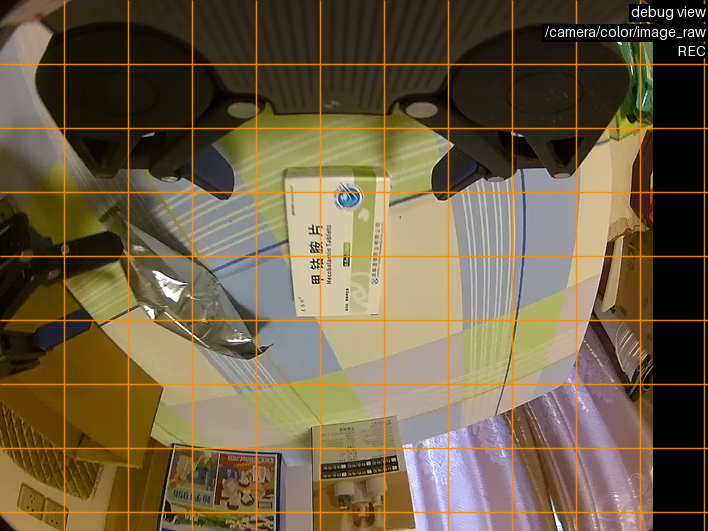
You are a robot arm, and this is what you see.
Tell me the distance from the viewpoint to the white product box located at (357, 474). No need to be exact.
35 cm.
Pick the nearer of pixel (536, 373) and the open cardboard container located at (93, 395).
The open cardboard container located at (93, 395).
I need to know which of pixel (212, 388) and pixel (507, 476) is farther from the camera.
Pixel (507, 476).
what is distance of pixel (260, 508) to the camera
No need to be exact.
39 cm.
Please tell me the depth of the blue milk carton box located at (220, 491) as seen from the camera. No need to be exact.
41 cm.
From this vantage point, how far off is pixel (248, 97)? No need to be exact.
6 cm.
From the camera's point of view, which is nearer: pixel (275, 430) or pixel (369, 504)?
Pixel (369, 504).
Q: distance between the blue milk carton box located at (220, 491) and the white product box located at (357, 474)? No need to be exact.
26 cm.
